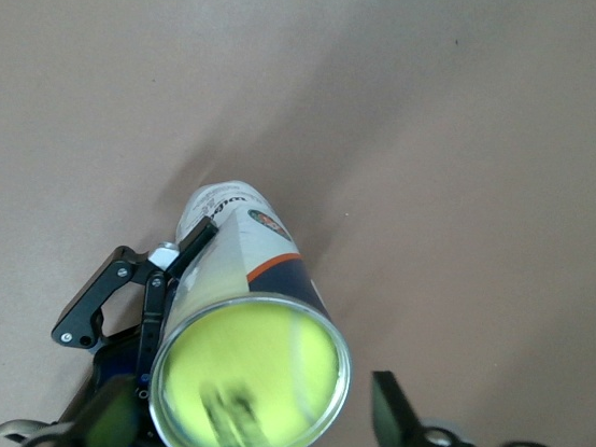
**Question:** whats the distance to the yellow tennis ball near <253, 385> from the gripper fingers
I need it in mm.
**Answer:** Distance is 18 mm.

